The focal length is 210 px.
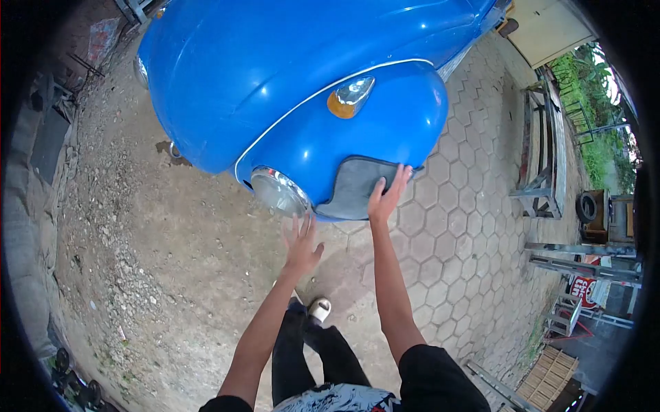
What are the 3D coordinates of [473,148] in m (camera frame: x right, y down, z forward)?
(1.151, -0.525, 1.325)

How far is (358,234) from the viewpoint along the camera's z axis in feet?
3.92

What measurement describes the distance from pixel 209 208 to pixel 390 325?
1.12m

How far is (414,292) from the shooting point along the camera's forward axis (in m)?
1.26

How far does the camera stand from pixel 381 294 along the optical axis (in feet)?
1.46

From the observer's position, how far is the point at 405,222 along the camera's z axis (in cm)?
123.5

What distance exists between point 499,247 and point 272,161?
1.87 m

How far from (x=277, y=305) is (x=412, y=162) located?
0.51 metres

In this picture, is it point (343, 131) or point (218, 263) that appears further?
point (218, 263)

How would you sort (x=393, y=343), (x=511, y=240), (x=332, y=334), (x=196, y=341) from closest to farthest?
(x=393, y=343) < (x=332, y=334) < (x=196, y=341) < (x=511, y=240)

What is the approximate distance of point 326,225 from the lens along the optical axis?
3.996 ft

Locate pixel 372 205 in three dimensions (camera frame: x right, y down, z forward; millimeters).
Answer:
(114, -23, 535)

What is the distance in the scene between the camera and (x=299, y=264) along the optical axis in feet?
1.71

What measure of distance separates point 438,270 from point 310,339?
951 mm

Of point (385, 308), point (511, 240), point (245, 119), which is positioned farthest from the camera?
point (511, 240)

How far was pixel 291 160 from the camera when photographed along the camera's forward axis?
0.61 m

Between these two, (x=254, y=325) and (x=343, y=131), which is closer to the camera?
(x=254, y=325)

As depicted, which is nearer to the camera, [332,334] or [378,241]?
[378,241]

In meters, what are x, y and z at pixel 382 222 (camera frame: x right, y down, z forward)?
(0.139, 0.022, 0.525)

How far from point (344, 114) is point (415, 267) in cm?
110.8

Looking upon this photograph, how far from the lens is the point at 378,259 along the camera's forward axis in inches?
19.65

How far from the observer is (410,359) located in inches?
11.18

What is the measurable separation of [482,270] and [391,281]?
4.826 ft
